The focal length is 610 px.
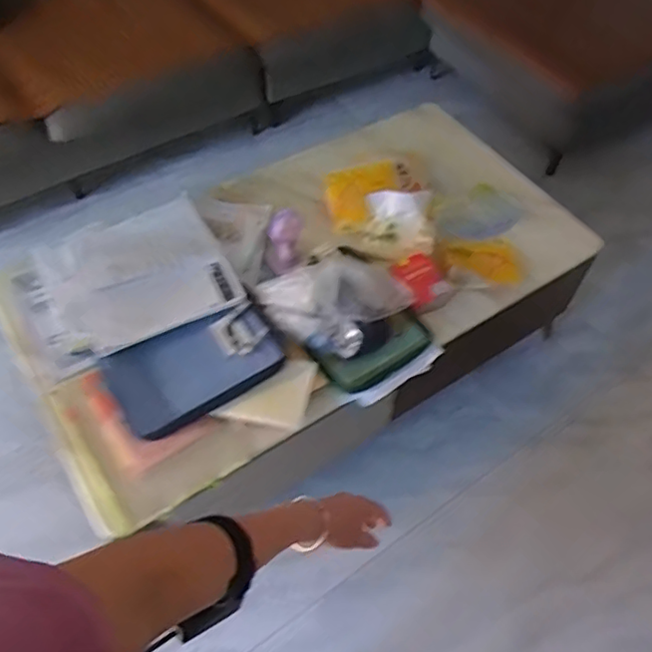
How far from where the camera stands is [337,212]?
1.47 m

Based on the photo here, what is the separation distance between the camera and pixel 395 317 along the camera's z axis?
1213 mm

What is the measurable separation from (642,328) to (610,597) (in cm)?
82.2

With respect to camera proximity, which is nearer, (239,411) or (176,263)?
(239,411)

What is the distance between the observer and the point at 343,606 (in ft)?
4.41

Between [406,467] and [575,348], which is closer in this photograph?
[406,467]

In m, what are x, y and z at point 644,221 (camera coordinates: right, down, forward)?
(1.202, -0.393, 2.225)

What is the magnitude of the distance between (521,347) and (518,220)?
0.41 m

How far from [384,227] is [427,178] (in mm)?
293

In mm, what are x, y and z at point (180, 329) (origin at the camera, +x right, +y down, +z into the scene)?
(-280, 7, 1200)

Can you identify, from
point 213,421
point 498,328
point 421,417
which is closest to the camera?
point 213,421

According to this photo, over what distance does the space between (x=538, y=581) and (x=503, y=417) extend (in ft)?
1.41

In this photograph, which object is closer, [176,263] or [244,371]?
[244,371]

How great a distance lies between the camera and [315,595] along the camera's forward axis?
1.35 m

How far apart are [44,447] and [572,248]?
1.40 m

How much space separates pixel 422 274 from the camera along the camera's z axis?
1.36m

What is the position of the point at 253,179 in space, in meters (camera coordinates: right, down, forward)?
(-0.174, -0.357, 1.504)

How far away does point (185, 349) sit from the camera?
3.866 feet

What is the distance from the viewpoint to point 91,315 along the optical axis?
4.185 ft

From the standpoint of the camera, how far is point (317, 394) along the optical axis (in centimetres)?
117.8

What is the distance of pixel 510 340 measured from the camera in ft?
5.05

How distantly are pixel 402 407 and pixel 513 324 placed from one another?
34.1cm

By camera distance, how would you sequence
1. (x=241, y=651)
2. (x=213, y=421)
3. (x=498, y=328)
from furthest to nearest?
(x=498, y=328) > (x=241, y=651) > (x=213, y=421)
